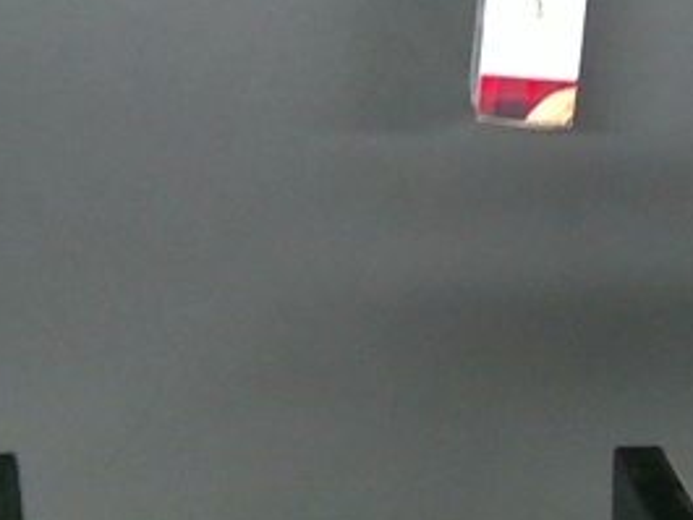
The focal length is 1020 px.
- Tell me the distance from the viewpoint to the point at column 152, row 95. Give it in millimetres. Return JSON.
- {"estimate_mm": 491}
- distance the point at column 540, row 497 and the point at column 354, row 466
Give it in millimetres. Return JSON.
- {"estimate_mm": 100}
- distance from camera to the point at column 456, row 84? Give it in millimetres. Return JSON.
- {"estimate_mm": 484}
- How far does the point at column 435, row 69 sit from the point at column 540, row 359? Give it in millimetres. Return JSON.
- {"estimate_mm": 161}
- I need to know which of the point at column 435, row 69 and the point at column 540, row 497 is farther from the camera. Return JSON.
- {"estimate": "point at column 540, row 497"}
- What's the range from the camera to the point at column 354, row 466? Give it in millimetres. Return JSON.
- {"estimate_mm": 554}
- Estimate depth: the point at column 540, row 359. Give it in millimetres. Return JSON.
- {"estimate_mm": 530}
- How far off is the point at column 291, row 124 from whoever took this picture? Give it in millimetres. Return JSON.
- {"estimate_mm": 494}
